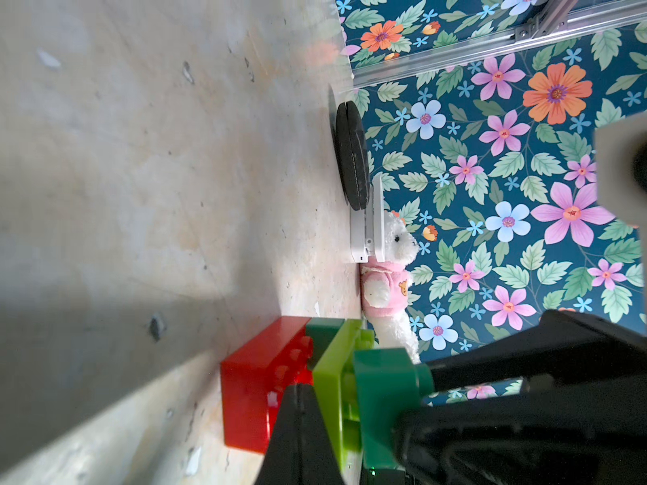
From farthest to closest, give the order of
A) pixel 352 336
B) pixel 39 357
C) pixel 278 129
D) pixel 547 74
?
pixel 547 74
pixel 278 129
pixel 352 336
pixel 39 357

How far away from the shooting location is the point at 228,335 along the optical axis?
104 millimetres

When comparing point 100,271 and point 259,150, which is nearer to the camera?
point 100,271

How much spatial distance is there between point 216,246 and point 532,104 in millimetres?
846

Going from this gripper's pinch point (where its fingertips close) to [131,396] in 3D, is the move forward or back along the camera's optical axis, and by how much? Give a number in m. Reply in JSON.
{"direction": "back", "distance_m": 0.031}

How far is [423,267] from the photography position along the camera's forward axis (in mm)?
750

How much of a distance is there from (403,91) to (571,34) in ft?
1.177

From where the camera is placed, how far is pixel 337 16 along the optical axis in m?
0.449

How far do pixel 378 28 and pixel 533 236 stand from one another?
0.575 metres

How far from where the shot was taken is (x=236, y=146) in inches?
4.61

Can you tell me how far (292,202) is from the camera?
0.185 meters

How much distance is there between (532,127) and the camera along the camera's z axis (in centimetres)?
68.4

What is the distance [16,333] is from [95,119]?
44mm

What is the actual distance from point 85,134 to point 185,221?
33 mm

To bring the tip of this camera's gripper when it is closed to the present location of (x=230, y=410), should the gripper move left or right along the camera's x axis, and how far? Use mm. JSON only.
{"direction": "left", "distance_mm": 27}

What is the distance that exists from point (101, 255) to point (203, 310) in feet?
0.127

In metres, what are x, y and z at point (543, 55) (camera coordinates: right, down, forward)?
(0.507, -0.405, 0.673)

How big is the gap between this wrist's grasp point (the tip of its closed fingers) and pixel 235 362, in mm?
28

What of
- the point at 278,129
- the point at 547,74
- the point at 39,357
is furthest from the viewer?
the point at 547,74

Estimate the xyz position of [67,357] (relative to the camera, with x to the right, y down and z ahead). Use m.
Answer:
(-0.052, 0.022, 0.051)

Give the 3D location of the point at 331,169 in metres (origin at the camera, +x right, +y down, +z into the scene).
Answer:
(0.008, -0.082, 0.324)

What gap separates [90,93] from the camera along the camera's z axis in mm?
58

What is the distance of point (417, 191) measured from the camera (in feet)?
2.434

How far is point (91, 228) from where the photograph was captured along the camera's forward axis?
56 mm

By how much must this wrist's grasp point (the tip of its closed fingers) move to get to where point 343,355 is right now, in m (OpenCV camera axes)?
(0.015, -0.008, 0.015)

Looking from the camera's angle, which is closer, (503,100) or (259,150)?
(259,150)
